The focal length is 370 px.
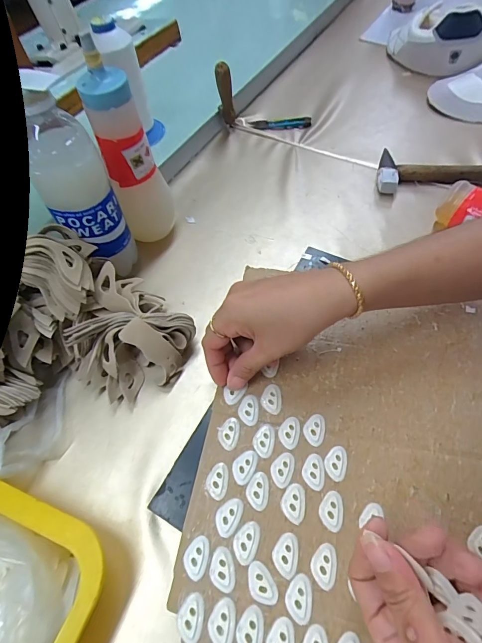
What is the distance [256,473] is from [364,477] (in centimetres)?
8.3

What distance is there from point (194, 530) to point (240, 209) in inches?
14.55

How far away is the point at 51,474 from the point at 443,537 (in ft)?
0.981

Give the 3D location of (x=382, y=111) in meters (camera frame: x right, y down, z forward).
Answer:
(0.225, -0.334, 0.586)

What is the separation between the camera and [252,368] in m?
0.301

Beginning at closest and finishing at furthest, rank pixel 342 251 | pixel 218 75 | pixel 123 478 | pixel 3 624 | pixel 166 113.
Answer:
pixel 3 624 < pixel 123 478 < pixel 342 251 < pixel 218 75 < pixel 166 113

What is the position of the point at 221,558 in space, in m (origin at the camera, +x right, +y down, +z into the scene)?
(-0.013, 0.165, 0.257)

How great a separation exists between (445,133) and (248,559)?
631 millimetres

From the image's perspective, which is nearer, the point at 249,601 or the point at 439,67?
the point at 249,601

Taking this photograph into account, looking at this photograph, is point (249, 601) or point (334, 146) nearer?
point (249, 601)

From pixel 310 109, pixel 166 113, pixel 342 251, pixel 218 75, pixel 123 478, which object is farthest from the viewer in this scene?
pixel 310 109

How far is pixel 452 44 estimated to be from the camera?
1.937ft

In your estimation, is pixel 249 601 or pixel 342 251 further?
pixel 342 251

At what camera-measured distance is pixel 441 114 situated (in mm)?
573

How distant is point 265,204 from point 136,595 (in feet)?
1.405

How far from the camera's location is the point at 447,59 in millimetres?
607

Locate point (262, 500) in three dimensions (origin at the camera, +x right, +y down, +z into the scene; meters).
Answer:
(0.016, 0.134, 0.275)

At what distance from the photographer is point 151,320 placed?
34.1 cm

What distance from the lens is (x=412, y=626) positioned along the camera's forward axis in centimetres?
17.8

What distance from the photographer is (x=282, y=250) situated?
0.439m

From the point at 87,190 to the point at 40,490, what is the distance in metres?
0.263

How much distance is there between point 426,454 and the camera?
11.40 inches

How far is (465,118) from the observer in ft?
1.848
